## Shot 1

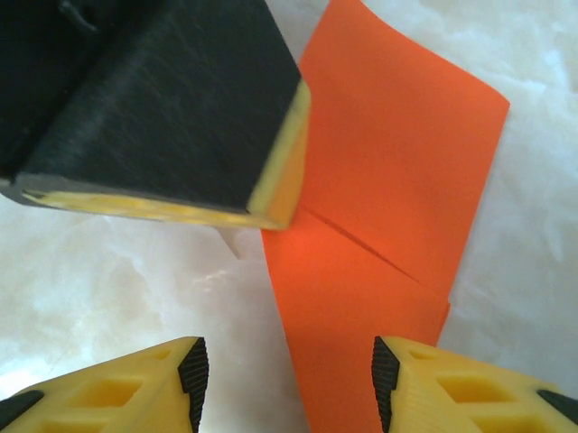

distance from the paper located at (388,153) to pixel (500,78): 7.9 centimeters
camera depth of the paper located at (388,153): 16.0 centimeters
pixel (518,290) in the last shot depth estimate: 14.6 centimeters
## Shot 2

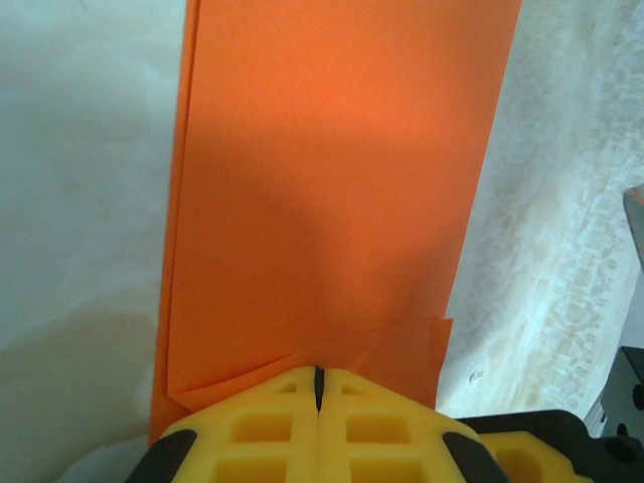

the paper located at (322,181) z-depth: 8.2 centimeters
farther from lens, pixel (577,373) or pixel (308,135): pixel (577,373)
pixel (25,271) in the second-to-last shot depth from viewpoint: 14.2 centimeters
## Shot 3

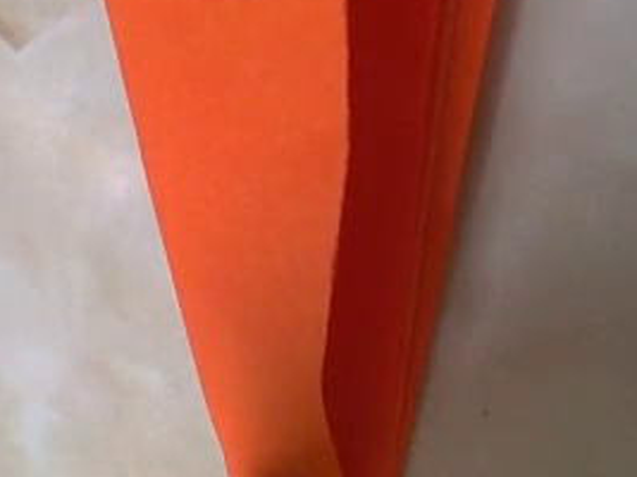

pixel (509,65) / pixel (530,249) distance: 1.4 centimeters
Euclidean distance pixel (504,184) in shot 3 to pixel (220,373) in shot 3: 3.4 centimeters
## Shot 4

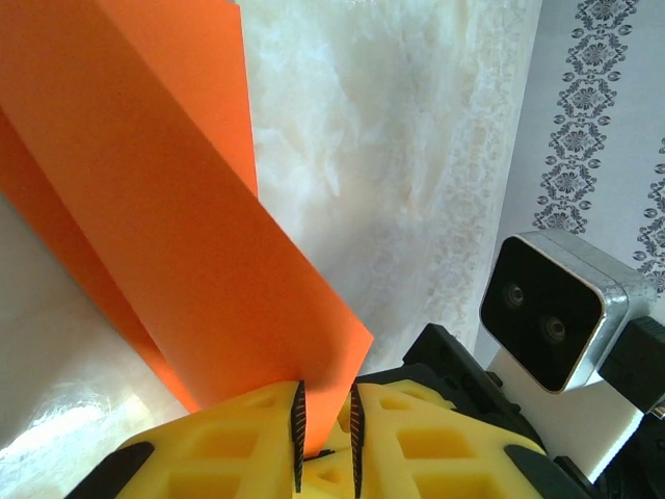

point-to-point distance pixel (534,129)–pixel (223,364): 65.7 centimeters
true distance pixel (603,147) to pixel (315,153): 58.7 centimeters
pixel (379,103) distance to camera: 18.4 centimeters
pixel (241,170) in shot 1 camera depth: 6.9 centimeters
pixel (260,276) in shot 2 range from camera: 7.7 centimeters
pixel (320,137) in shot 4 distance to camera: 14.9 centimeters
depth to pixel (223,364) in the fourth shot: 8.8 centimeters
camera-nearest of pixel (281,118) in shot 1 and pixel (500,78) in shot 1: pixel (281,118) in shot 1
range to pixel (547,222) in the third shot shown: 7.2 centimeters
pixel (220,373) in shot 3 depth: 9.1 centimeters
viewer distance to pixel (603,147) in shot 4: 56.8 centimeters
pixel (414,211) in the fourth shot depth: 25.3 centimeters
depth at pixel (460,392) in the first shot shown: 7.2 centimeters
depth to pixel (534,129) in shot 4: 61.1 centimeters
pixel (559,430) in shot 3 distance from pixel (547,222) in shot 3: 1.7 centimeters
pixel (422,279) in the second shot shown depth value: 11.8 centimeters
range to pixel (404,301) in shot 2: 11.5 centimeters
